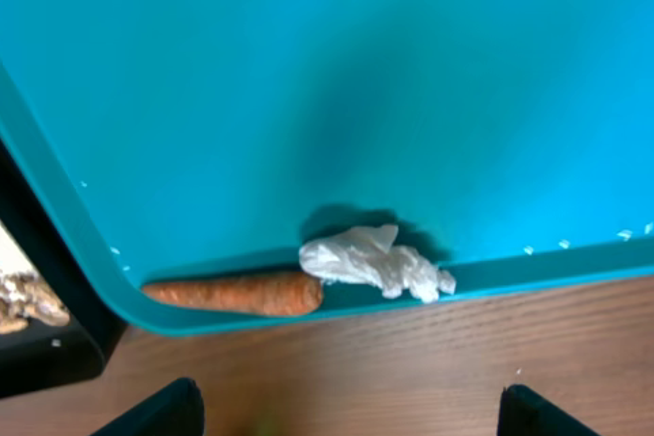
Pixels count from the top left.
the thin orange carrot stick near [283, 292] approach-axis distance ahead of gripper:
15.0 centimeters
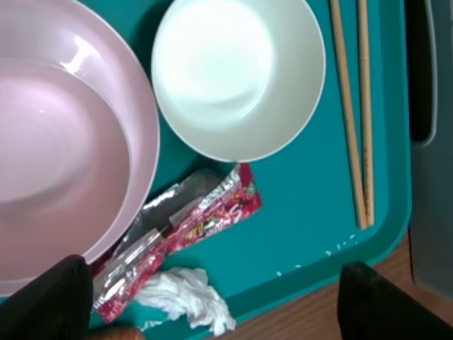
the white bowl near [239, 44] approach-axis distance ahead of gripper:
23.0 centimeters
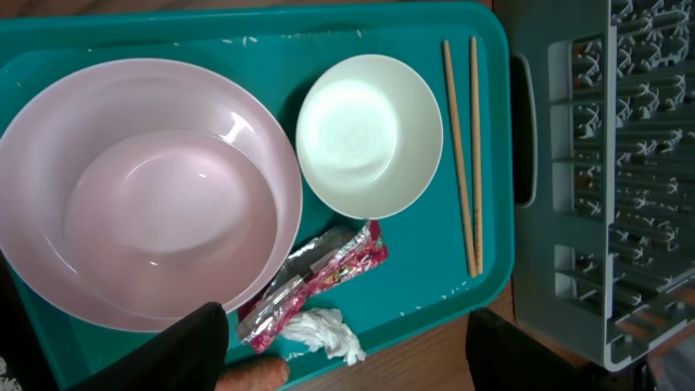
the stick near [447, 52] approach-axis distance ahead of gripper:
27.1 centimeters
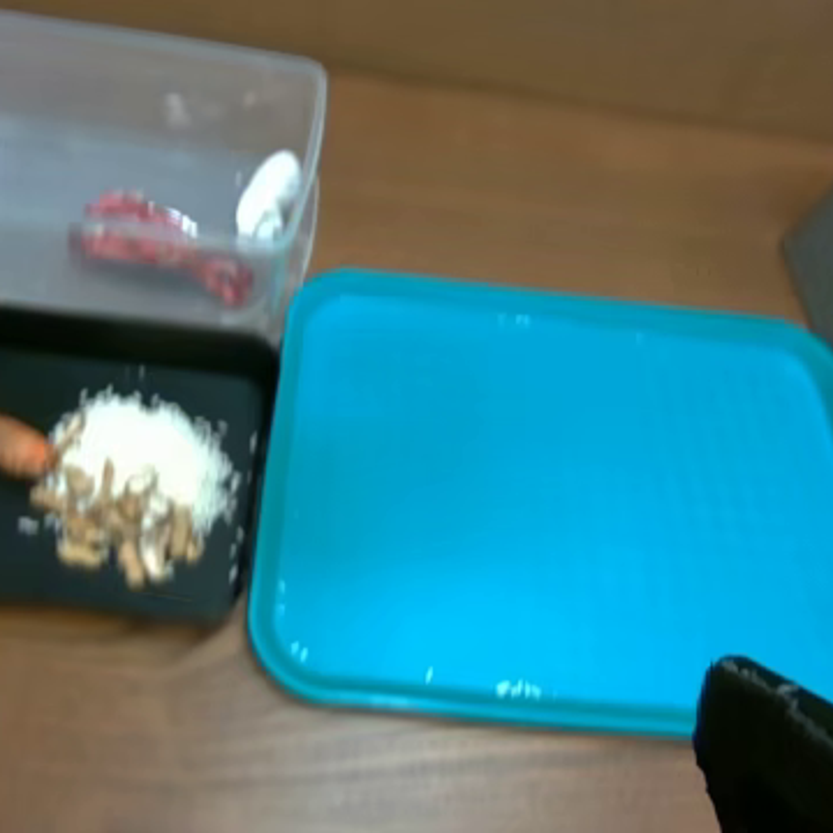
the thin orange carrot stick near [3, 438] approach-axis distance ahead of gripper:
31.9 centimeters
